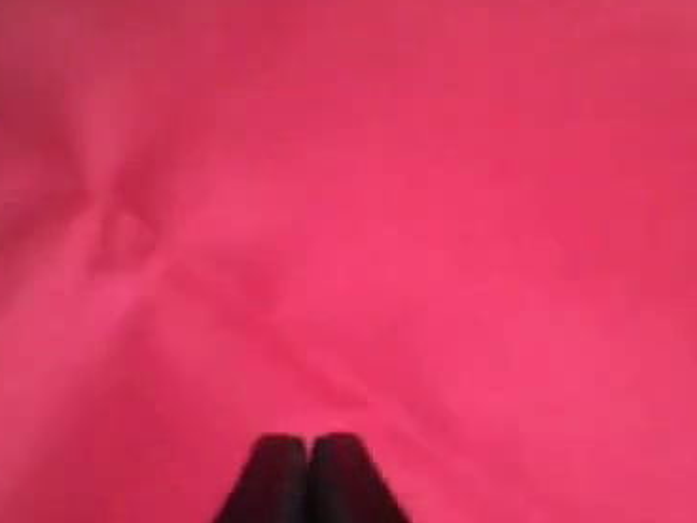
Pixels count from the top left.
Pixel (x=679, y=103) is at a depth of 19.6 centimetres.
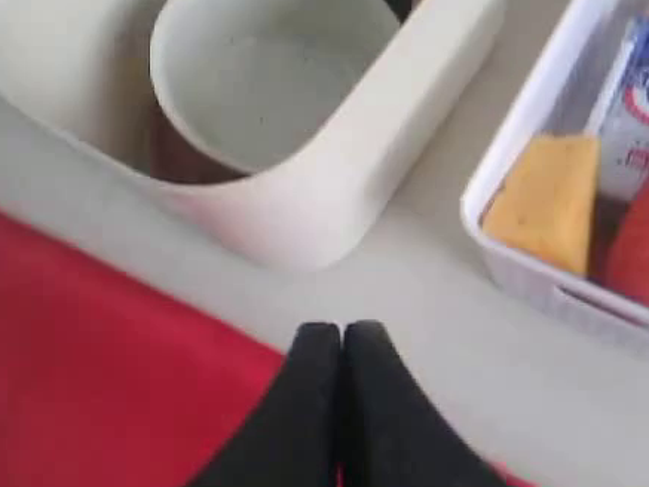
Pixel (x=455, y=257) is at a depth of 38.2 centimetres.
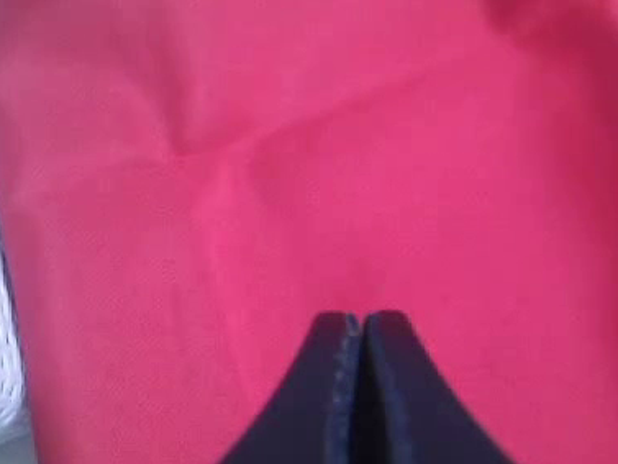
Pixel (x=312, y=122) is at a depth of 33.4 centimetres.
